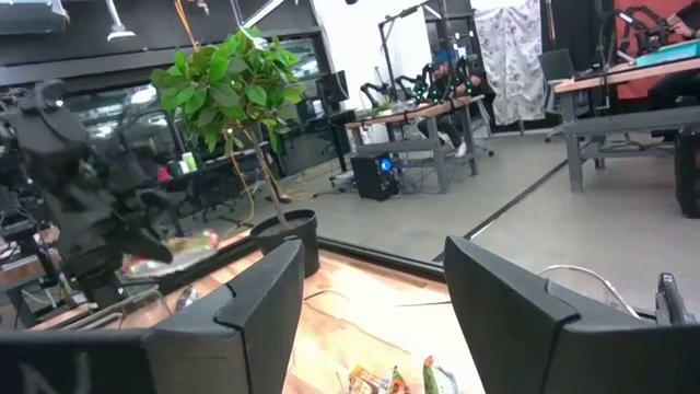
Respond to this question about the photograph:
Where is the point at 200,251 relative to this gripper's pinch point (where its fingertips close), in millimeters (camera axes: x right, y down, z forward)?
(-215, 61, 385)

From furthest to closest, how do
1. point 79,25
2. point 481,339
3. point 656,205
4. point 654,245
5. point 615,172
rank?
point 79,25 → point 615,172 → point 656,205 → point 654,245 → point 481,339

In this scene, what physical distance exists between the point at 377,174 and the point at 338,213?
0.583 metres

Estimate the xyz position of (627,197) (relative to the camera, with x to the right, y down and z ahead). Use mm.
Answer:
(1909, 24, 2416)

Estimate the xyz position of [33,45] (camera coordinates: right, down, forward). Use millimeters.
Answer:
(-3442, -1624, 3871)

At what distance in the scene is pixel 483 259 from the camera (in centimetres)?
8.8

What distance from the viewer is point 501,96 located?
16.294 ft

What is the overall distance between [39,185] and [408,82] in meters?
3.778

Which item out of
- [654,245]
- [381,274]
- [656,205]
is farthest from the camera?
[656,205]

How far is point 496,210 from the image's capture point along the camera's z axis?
277.5cm

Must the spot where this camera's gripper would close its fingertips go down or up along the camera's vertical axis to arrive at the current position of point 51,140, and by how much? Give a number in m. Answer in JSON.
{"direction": "up", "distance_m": 0.078}

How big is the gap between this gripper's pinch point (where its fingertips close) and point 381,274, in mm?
478

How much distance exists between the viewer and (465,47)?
484.7 cm

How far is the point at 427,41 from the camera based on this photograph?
14.116ft

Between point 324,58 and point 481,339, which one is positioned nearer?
point 481,339

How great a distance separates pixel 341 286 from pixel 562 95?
2.734m

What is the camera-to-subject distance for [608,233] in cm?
205.2

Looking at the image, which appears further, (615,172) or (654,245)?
(615,172)

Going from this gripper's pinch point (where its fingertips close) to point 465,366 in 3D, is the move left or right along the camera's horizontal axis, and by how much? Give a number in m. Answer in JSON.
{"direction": "right", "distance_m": 0.105}

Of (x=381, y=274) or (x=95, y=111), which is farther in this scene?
(x=95, y=111)

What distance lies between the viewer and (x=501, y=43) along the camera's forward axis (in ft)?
15.527

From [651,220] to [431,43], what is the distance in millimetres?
3097

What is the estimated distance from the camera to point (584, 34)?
146.65 inches

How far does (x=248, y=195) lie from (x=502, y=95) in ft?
12.532

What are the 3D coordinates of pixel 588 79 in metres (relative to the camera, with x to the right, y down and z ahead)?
(1.635, -0.778, 2.398)

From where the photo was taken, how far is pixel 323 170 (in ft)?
18.948

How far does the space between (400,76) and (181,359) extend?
4.112 m
